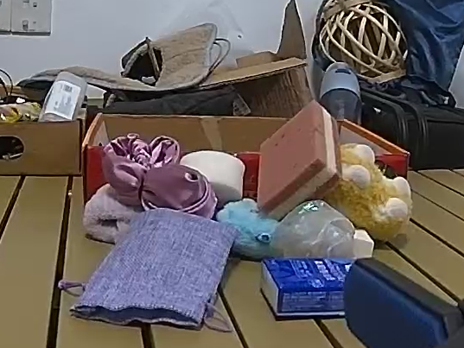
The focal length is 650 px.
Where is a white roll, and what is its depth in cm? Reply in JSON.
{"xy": [218, 167], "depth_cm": 55.5}
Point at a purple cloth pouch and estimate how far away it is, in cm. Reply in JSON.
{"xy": [157, 277], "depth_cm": 42.4}
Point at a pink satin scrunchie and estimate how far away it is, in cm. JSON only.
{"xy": [149, 169], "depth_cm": 52.8}
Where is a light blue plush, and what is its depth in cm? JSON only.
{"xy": [248, 225], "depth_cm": 51.5}
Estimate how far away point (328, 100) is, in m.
1.018
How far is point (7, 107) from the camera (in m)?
0.801
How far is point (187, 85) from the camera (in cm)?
91.8
